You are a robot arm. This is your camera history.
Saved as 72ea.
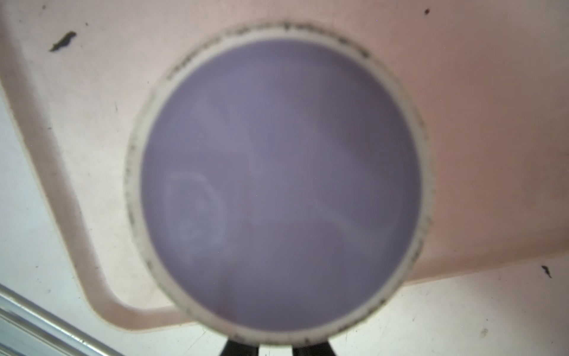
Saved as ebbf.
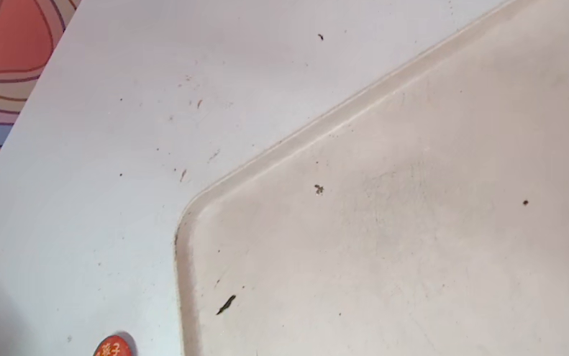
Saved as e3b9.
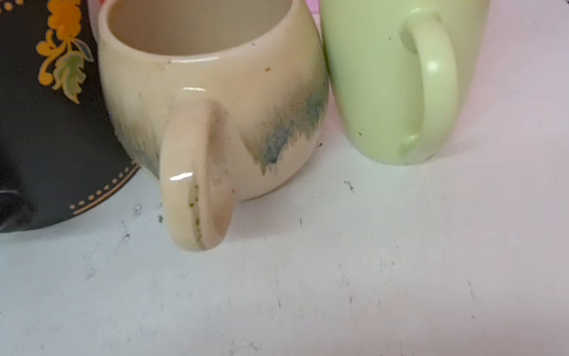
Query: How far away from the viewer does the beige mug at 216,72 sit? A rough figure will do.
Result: approximately 0.18 metres
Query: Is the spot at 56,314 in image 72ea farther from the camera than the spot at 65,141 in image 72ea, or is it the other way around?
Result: the spot at 56,314 in image 72ea
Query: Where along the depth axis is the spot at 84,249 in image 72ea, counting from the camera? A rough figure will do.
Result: approximately 0.14 metres
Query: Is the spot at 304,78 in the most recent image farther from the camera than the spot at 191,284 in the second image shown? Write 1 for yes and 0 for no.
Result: 0
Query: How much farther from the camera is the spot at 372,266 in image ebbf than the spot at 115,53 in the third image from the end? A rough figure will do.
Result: 0.18 metres
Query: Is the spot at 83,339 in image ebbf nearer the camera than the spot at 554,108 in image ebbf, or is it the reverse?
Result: the spot at 554,108 in image ebbf
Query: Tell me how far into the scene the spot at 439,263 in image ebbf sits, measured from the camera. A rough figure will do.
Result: approximately 0.28 metres
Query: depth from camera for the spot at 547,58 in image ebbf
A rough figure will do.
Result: approximately 0.27 metres
